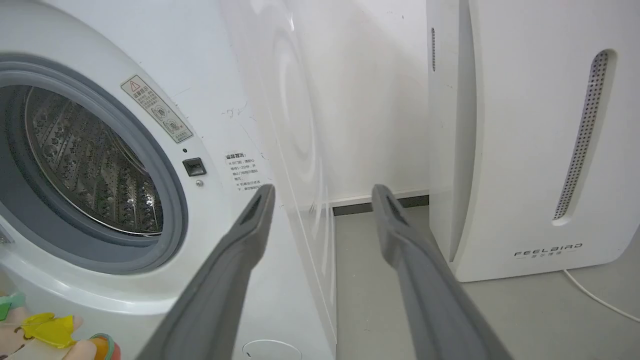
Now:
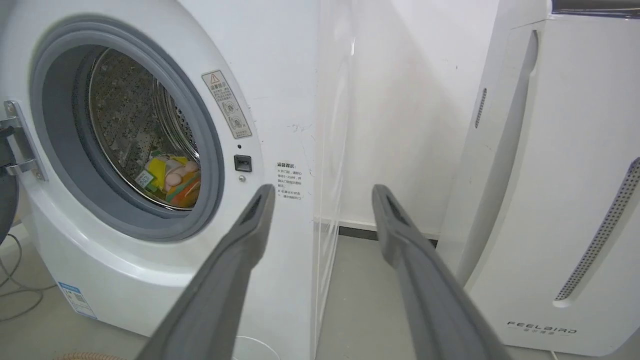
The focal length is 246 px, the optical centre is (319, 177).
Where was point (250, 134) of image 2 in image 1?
[190, 134]
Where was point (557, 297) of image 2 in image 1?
[555, 216]
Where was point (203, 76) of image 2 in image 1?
[122, 86]
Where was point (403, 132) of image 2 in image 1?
[368, 97]
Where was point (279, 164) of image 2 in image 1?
[228, 156]
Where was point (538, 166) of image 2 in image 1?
[501, 90]
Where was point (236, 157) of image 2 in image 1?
[185, 162]
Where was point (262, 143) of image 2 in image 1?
[203, 139]
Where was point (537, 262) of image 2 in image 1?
[526, 188]
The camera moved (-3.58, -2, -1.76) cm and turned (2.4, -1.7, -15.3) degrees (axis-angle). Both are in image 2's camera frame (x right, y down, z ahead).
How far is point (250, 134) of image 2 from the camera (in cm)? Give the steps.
In image 1: (190, 134)
Lens distortion: small
With the camera's turn undone = (190, 134) rotated by (-2.4, 1.7, 15.3) degrees = (214, 114)
Shift in x = 214 - 250 = -36 px
Pixels from centre = 214 - 319 = -105 px
Depth = (focal length * move right - pixels from centre * move ahead) / shift = (246 * (-3.58) - (-105) * (-1.76)) / (-36) = (-880.68 - 184.8) / (-36) = -1065.48 / (-36) = 29.6 cm
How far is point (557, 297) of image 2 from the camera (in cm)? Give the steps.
In image 1: (555, 216)
Lens distortion: too large to triangulate
Depth by eye ~ 46.8 cm
